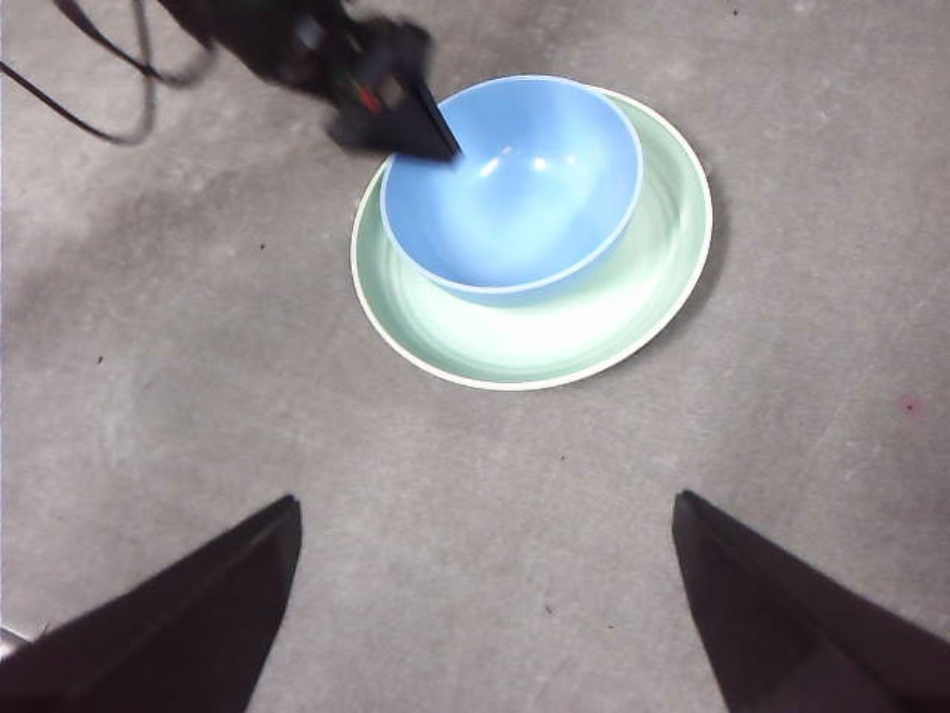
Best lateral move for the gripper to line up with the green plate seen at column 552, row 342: right.
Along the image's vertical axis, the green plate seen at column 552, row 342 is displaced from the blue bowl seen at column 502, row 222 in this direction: down.
